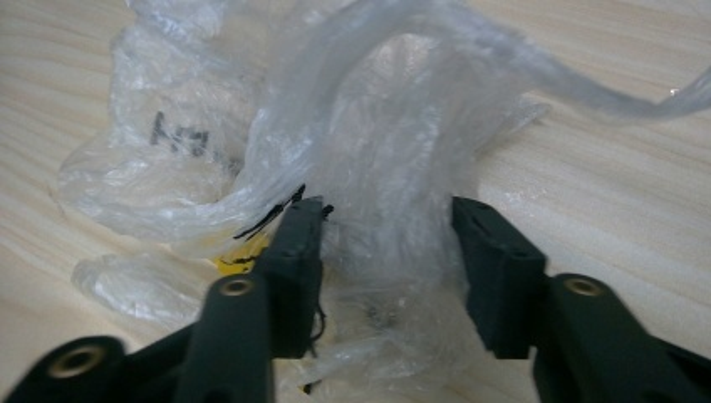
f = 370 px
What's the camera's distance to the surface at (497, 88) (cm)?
Around 13.2 centimeters.
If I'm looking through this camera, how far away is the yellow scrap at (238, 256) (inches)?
Around 4.7 inches.
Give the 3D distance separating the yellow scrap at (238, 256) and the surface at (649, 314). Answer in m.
Around 0.133 meters.
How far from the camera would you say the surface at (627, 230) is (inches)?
Around 4.9 inches.
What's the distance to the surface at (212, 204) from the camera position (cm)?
Around 12.4 centimeters.
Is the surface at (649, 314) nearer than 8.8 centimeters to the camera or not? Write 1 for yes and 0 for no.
0
